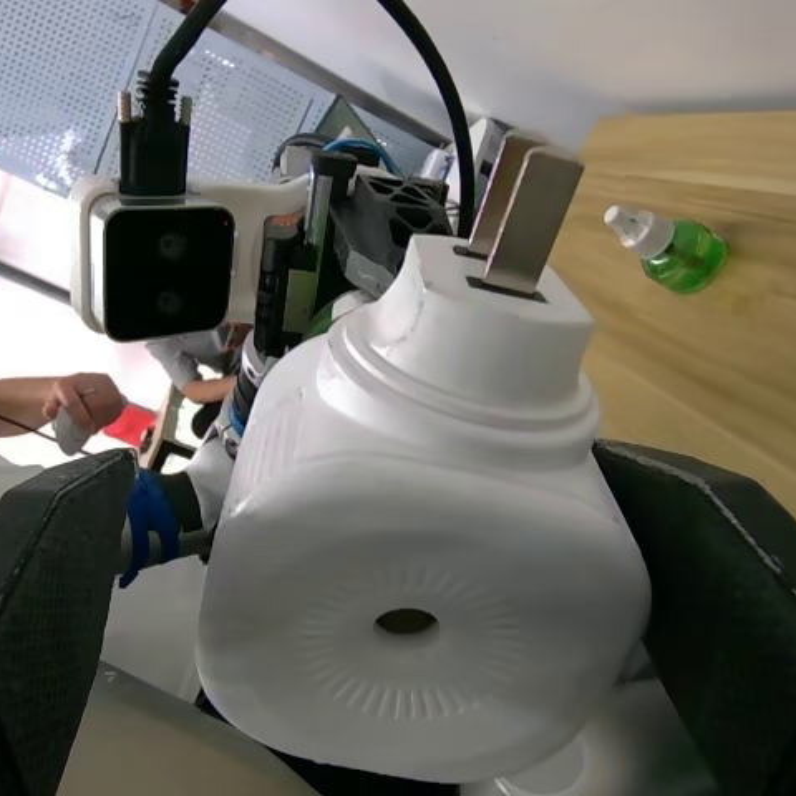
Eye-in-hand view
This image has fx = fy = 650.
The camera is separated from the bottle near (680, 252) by 42 centimeters.
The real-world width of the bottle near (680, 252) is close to 4 centimeters.
